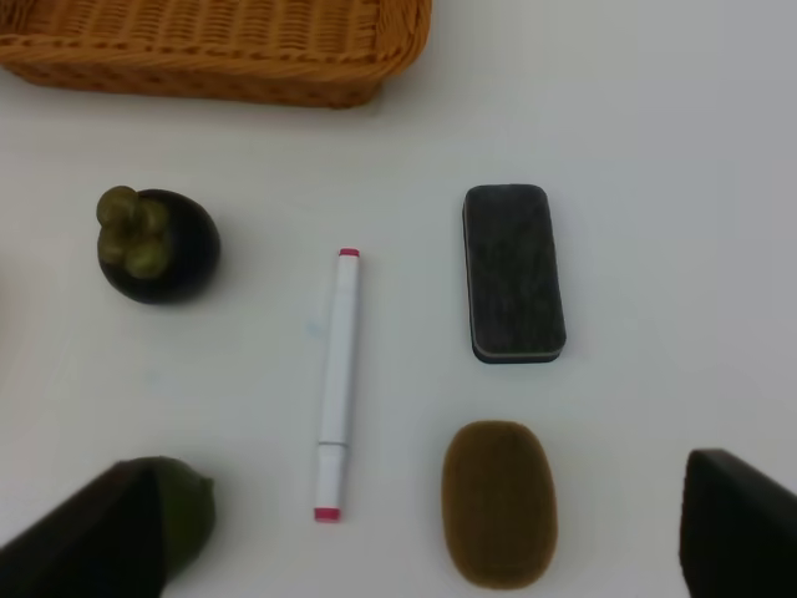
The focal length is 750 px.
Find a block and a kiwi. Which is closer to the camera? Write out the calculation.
Block: at (511, 270), depth ≈ 42.2 cm
Kiwi: at (498, 502), depth ≈ 34.3 cm
Depths: 34.3 < 42.2
Answer: kiwi
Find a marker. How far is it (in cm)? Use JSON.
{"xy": [334, 380], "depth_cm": 40.1}
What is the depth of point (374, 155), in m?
0.47
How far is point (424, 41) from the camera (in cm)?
42.8
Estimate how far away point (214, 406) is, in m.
0.40
